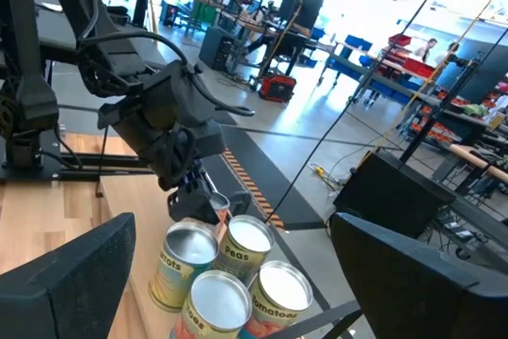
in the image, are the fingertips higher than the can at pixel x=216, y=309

yes

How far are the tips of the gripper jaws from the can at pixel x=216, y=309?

9.2 inches

